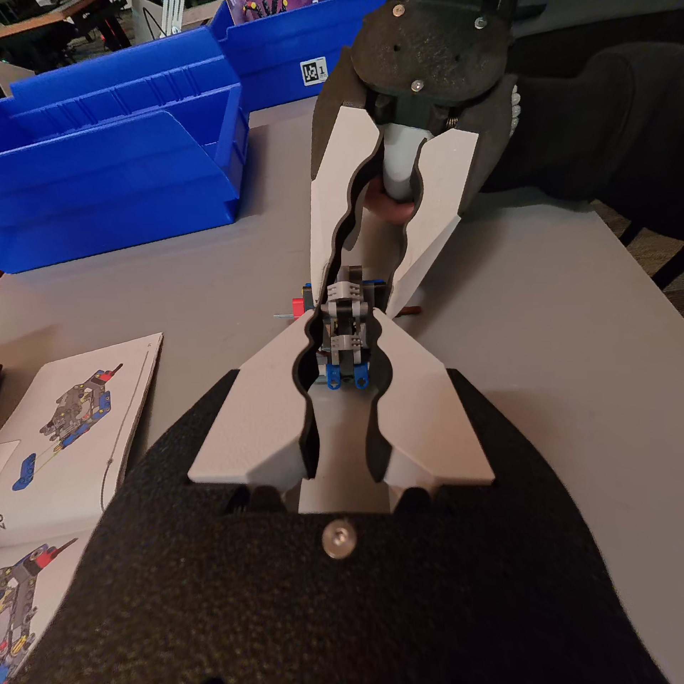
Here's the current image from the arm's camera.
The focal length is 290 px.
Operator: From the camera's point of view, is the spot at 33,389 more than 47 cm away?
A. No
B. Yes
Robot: A.
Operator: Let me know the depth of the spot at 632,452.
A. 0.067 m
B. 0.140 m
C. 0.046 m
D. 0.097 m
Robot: B.
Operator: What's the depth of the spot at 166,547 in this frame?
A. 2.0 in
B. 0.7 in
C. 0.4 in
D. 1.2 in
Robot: A.
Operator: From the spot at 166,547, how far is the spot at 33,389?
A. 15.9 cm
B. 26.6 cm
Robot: B.
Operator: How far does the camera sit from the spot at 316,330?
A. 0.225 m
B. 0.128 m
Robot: B.
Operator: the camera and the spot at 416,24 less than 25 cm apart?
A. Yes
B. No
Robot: A.
